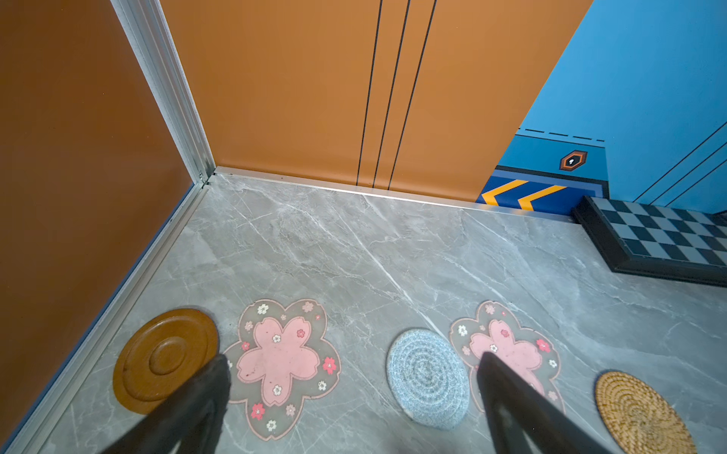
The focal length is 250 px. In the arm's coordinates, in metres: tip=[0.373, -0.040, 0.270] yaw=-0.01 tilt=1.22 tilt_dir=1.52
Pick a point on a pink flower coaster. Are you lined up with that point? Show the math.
Pink flower coaster: pixel (284, 360)
Where the gripper would land if it went straight down: (324, 441)
Error right in the picture ~ -0.057 m
Error up in the picture ~ 0.075 m
Picture right, in the arm's axes = (cos(yaw), sin(yaw)) = (cos(-0.01), sin(-0.01)) = (1.000, -0.010)
Picture up, in the arm's axes = (-sin(yaw), cos(yaw)) = (0.010, 1.000)
Move = error right * picture right + error up * picture up = -0.057 * (1.000, -0.010) + 0.075 * (0.010, 1.000) = (-0.056, 0.076) m
Goal = tip + move = (0.373, -0.040) + (-0.056, 0.076) = (0.317, 0.036) m
Length of the move = sqrt((-0.056)**2 + 0.076**2) = 0.094 m
Lined up (within 0.02 m)? 0.094 >= 0.02, so no
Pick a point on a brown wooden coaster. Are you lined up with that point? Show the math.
Brown wooden coaster: pixel (175, 344)
Where the gripper would land if it went straight down: (324, 441)
Error right in the picture ~ -0.193 m
Error up in the picture ~ 0.089 m
Picture right, in the arm's axes = (cos(yaw), sin(yaw)) = (cos(-0.01), sin(-0.01)) = (1.000, -0.010)
Picture up, in the arm's axes = (-sin(yaw), cos(yaw)) = (0.010, 1.000)
Move = error right * picture right + error up * picture up = -0.193 * (1.000, -0.010) + 0.089 * (0.010, 1.000) = (-0.192, 0.091) m
Goal = tip + move = (0.373, -0.040) + (-0.192, 0.091) = (0.181, 0.051) m
Length of the move = sqrt((-0.192)**2 + 0.091**2) = 0.212 m
Lined up (within 0.02 m)? 0.212 >= 0.02, so no
